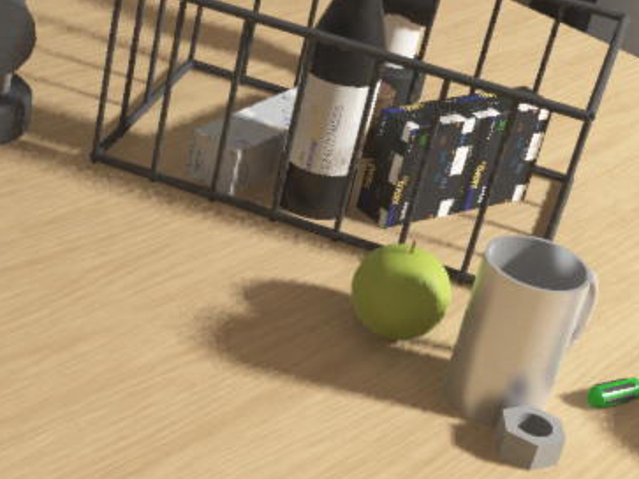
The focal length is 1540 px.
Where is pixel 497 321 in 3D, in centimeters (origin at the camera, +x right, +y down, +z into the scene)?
(11.2, 5.2, 98.7)

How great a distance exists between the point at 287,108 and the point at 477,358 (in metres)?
0.357

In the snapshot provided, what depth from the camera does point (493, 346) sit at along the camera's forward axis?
995 mm

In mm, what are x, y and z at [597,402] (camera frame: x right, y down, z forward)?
(187, 110, 1057)

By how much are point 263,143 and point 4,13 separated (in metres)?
0.225

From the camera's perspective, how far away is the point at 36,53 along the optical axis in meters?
1.369

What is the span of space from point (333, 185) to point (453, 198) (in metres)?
0.112

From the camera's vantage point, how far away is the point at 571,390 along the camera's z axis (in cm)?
107.9

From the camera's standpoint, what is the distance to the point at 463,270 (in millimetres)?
1167

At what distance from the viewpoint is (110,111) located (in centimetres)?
130.0

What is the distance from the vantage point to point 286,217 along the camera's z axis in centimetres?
118.9

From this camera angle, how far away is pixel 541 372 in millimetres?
1003

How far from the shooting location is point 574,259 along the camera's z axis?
40.03 inches

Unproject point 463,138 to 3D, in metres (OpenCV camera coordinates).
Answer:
(0.112, -0.079, 1.225)

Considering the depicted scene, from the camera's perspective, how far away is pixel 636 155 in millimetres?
1444
